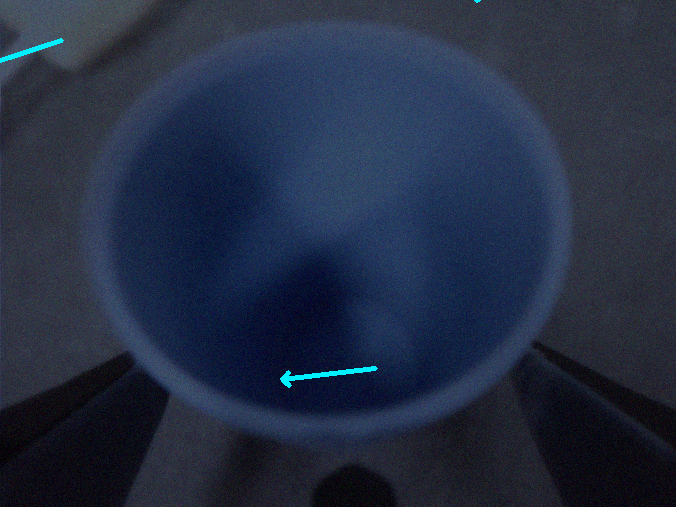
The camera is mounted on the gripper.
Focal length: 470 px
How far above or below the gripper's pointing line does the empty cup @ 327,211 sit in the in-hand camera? 3.3 centimeters up
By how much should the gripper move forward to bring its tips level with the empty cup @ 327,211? 1.9 centimeters
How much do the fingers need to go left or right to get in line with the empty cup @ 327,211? 0.5 centimeters to the left
